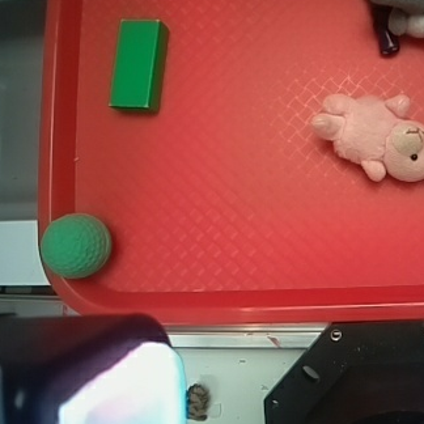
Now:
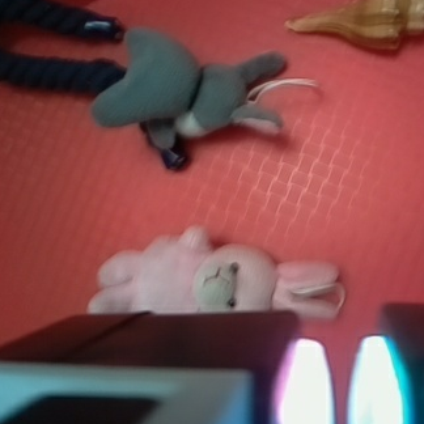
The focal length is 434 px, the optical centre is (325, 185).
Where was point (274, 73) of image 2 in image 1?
out of view
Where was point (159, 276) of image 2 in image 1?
[366, 119]
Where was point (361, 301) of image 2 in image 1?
out of view
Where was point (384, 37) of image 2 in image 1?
out of view
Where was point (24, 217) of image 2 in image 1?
[249, 46]
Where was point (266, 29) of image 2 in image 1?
out of view
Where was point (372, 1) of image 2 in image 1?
out of view
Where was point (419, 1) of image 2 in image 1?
out of view
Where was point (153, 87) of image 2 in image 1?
out of view
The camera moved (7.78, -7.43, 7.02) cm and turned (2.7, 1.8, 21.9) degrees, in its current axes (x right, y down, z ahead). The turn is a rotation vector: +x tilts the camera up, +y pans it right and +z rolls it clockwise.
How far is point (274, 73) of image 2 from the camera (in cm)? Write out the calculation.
Match in image 1: out of view, so can't triangulate
Depth: about 23.2 cm
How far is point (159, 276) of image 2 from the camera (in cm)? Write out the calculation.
Match in image 1: (366, 119)
Lens distortion: small
With the camera's turn undone = (366, 119) rotated by (-2.7, -1.8, -21.9) degrees = (329, 132)
Shift in x = 329 - 159 = 170 px
Pixels from centre = 329 - 325 = 4 px
Depth = (focal length * move right - pixels from centre * move ahead) / shift = (434 * 7.78 - 4 * 7.02) / 170 = (3376.52 - 28.08) / 170 = 3348.44 / 170 = 19.7 cm
